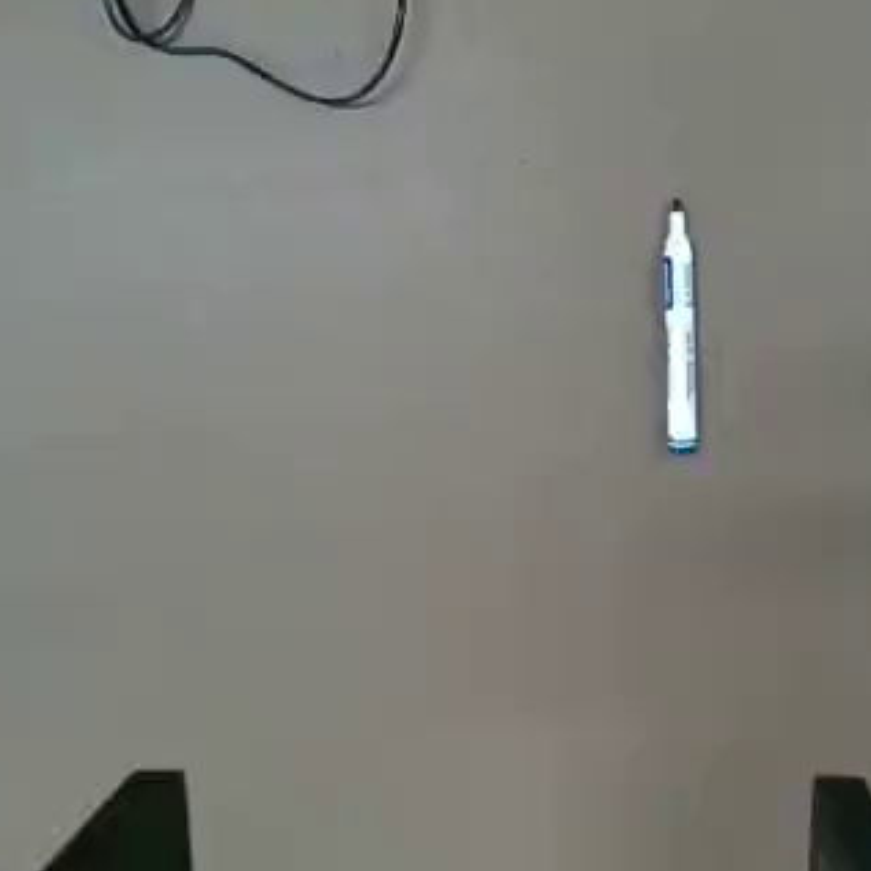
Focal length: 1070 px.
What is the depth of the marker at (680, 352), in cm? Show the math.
Physical span: about 13.6 cm
Edges: (676, 199), (683, 451)
Span in pixels = sqrt((683 - 676)^2 + (451 - 199)^2) = 252 px
Distance = focal length * physical span / span in pixels = 1070 * 13.6 / 252 = 57.7 cm
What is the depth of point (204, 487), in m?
0.611
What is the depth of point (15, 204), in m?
0.592
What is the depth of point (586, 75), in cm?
56.5
